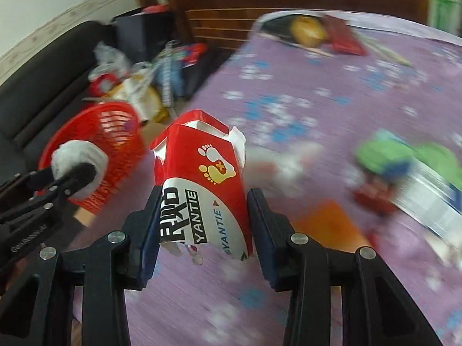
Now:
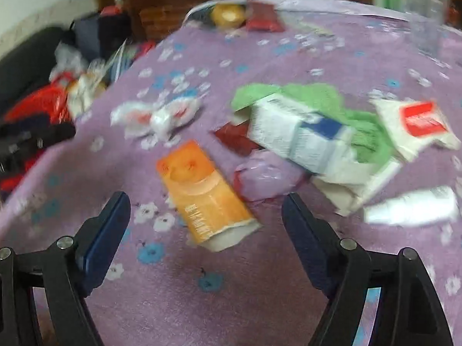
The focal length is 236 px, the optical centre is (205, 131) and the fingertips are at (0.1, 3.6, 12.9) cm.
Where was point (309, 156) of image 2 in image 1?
[441, 225]
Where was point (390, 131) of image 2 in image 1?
out of view
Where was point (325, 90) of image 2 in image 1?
[444, 153]
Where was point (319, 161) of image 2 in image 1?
[446, 226]
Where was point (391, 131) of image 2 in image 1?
out of view
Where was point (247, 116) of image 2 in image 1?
[384, 177]
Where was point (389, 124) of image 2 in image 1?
out of view
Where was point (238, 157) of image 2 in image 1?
[372, 215]
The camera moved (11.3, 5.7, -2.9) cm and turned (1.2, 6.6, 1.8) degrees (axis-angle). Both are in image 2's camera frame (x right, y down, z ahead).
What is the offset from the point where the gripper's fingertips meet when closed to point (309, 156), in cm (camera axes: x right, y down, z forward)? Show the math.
In image 1: (441, 225)
Lens distortion: too large to triangulate
Estimated depth ~ 16.0 cm
Right of the camera ~ 7.6 cm
Down from the camera ~ 1.9 cm
From the fingertips = (right, down, depth) - fingertips = (7.6, 1.9, 16.0) - (0.1, 3.6, 12.9) = (7.5, -1.7, 3.1) cm
Between the fingers? no
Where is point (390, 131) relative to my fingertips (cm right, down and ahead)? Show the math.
In image 1: out of view, so can't triangulate
Estimated depth ~ 17.5 cm
Right of the camera ~ 17.7 cm
Down from the camera ~ 0.0 cm
From the fingertips = (right, down, depth) - fingertips = (17.7, 0.0, 17.5) - (0.1, 3.6, 12.9) = (17.6, -3.6, 4.6) cm
Between the fingers? no
